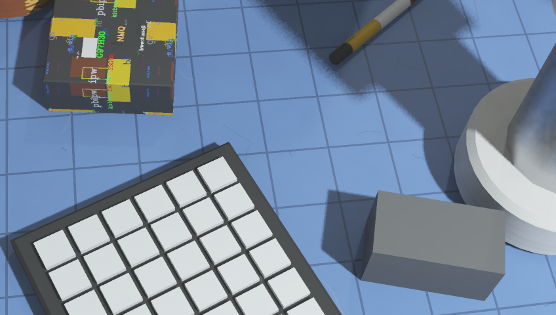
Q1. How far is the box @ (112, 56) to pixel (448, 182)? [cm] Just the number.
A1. 20.7

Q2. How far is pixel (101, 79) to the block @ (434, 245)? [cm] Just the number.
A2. 20.4

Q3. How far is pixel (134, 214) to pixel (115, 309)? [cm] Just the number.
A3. 5.3

